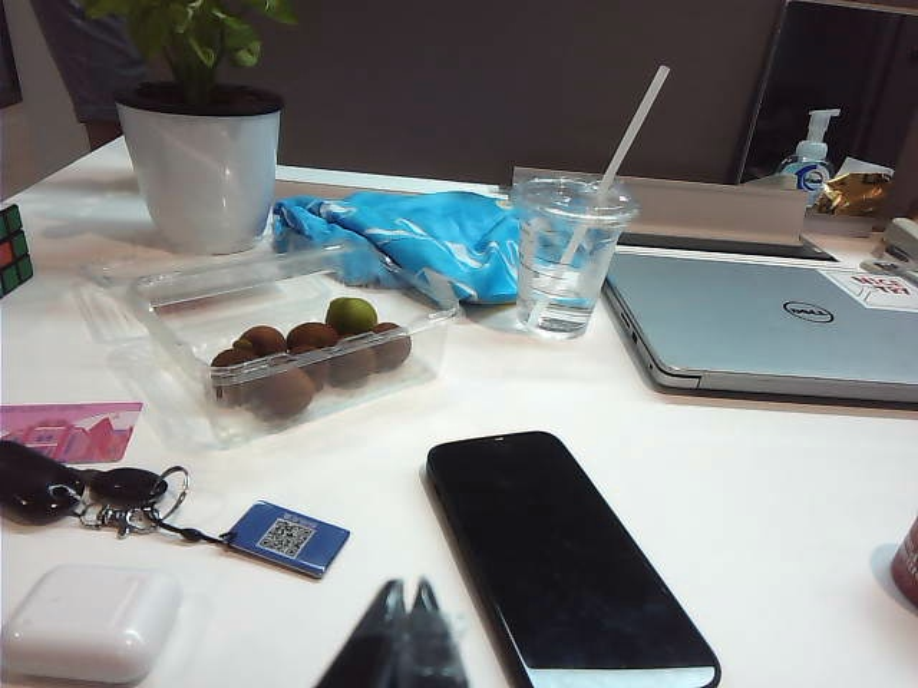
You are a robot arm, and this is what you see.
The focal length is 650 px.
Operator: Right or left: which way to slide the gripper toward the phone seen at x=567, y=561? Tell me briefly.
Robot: Right!
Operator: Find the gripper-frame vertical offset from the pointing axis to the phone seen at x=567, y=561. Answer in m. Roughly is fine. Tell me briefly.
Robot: Move 0.15 m down.
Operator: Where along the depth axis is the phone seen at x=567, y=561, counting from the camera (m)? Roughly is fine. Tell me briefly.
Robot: I'd estimate 0.30 m.
